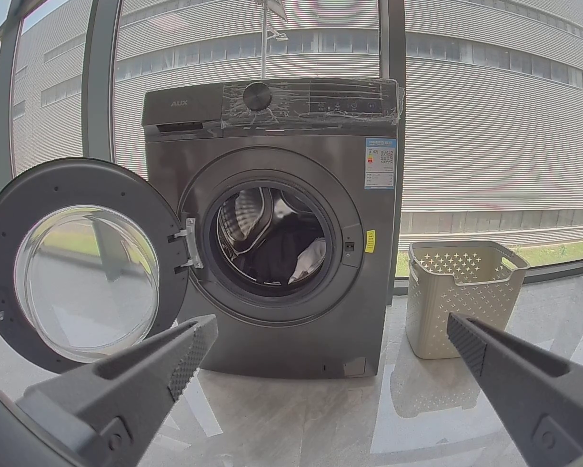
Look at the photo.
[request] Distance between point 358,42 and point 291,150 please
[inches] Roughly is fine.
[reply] 30
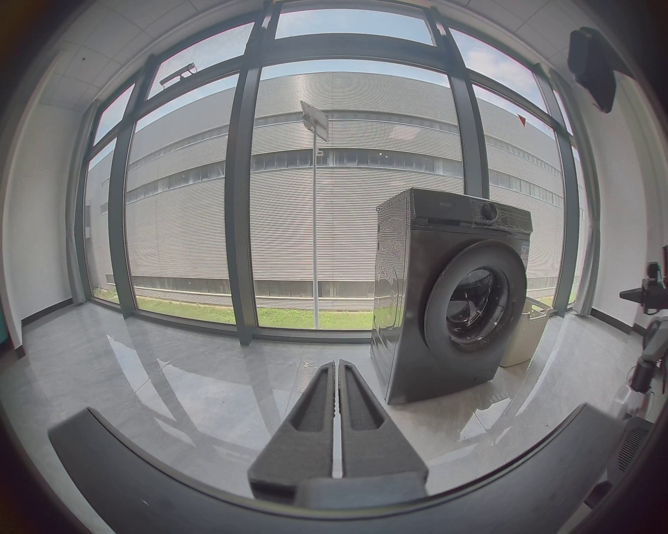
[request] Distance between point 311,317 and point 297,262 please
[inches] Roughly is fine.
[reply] 15
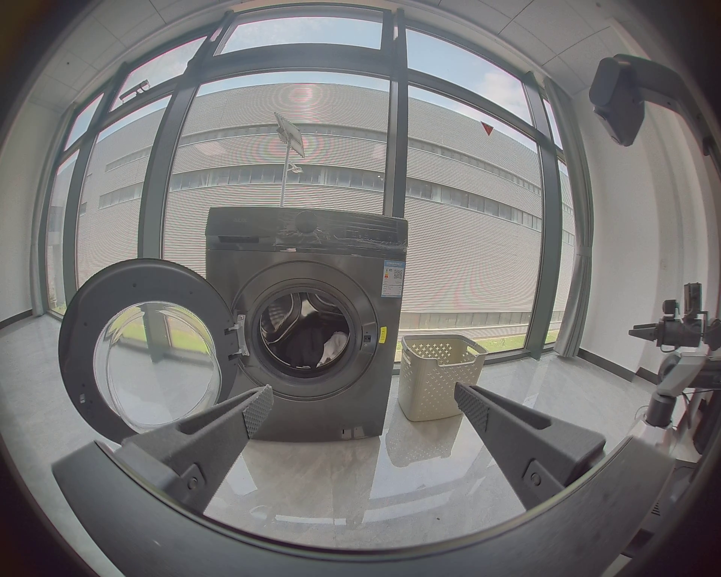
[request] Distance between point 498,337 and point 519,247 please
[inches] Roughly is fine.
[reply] 29
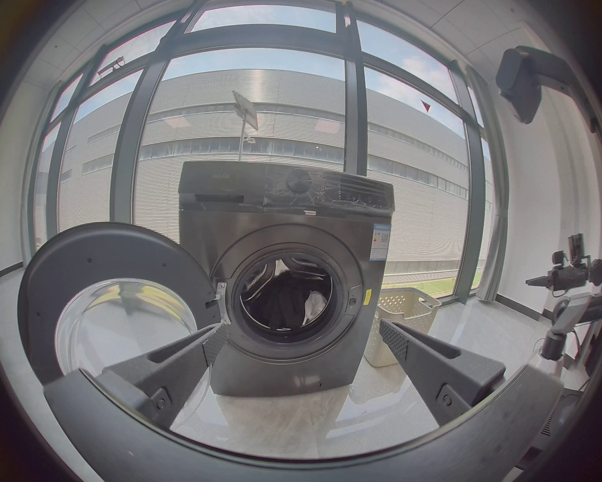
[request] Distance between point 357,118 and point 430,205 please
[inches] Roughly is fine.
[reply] 36
